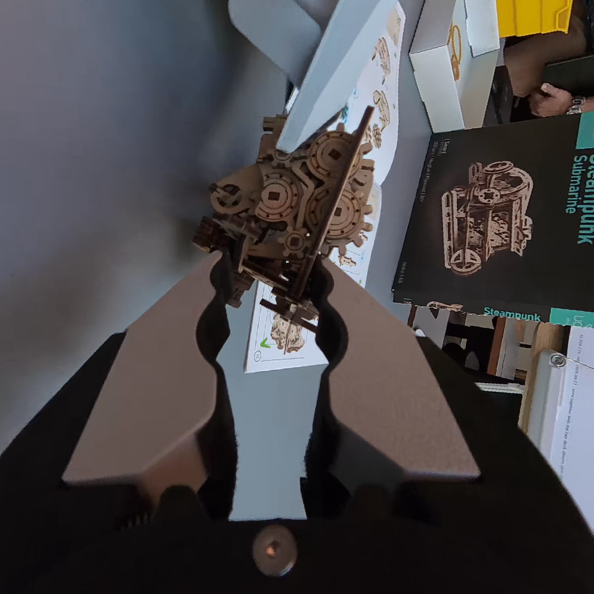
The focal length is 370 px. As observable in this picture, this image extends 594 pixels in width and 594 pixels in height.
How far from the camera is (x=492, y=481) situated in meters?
0.064

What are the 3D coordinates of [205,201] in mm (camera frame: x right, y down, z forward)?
(-44, -46, 173)

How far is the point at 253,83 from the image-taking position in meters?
0.188

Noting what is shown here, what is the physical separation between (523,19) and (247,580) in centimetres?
62.1

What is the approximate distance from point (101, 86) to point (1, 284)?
77 millimetres

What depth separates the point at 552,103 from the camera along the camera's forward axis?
4.045 ft

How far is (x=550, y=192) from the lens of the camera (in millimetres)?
334

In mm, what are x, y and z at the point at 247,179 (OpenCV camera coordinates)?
(-20, -47, 146)

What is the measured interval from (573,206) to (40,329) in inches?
15.06

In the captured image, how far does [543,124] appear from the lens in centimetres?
35.8

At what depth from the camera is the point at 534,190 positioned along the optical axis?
341 millimetres

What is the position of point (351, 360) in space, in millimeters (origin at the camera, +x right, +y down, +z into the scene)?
(12, 14, 87)

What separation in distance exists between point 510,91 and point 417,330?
46.4 centimetres

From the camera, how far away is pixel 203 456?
0.070m

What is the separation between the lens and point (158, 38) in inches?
5.64

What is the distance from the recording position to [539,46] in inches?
47.40
